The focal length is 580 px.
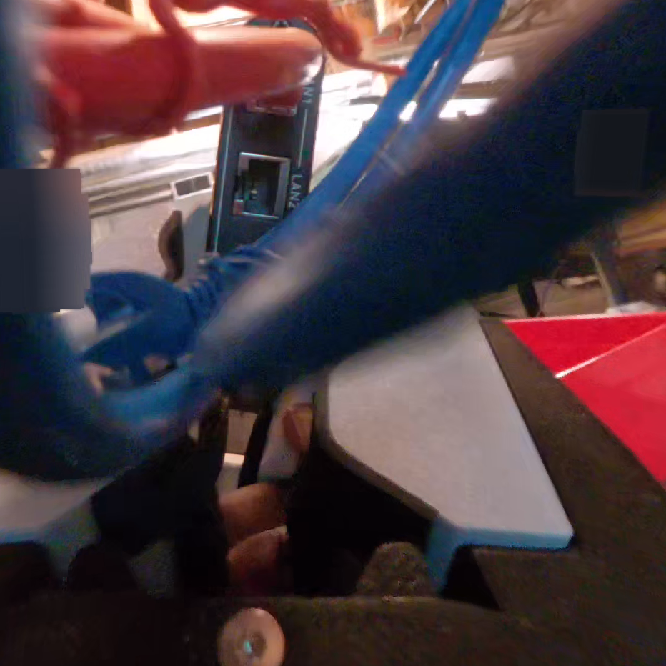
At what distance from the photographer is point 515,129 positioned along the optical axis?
0.129ft

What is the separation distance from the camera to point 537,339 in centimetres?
58.6

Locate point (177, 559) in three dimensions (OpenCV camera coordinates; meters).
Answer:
(-0.043, 0.059, 0.161)

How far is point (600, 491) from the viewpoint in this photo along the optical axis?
76 mm

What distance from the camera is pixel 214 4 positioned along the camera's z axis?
10.5 centimetres

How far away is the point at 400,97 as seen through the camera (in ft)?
0.25

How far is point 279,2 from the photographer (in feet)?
0.37

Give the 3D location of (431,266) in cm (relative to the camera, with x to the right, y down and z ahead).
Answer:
(0.7, -0.6, 4.5)

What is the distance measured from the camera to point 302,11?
0.12m

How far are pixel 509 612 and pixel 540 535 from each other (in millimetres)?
10

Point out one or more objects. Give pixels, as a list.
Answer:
- blue cord (404, 232)

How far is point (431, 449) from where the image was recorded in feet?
0.25
